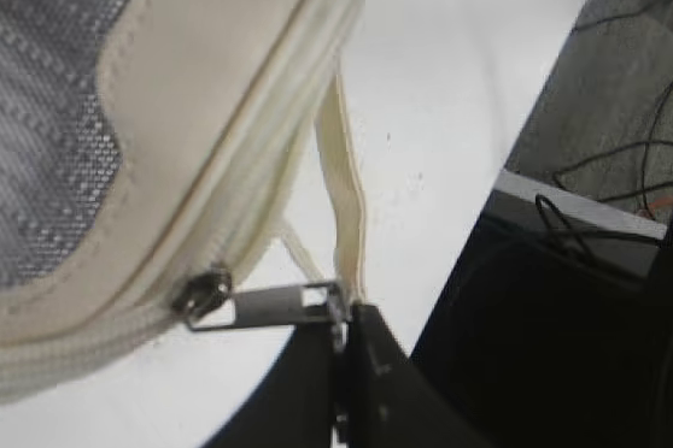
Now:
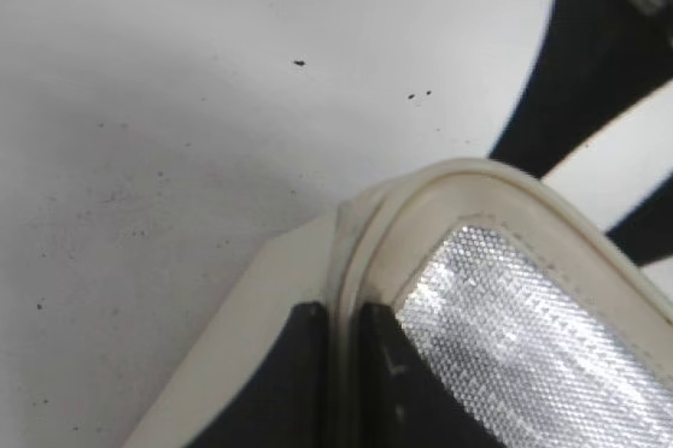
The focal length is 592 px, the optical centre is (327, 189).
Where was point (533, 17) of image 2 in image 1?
out of view
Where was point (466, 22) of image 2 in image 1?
out of view
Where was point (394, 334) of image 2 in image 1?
on the gripper
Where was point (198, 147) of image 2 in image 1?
out of view
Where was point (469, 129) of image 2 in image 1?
out of view
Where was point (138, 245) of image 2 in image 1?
out of view
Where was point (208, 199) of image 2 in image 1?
out of view
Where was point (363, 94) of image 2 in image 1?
out of view
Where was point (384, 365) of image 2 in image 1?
on the gripper
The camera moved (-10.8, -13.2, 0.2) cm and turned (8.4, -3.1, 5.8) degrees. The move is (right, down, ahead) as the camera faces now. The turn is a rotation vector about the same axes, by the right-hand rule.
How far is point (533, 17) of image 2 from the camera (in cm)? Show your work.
Same point in image 1: out of view, so can't triangulate
Depth by eye ≈ 31.8 cm
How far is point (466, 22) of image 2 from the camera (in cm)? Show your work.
Same point in image 1: out of view, so can't triangulate
Depth by eye ≈ 31.0 cm
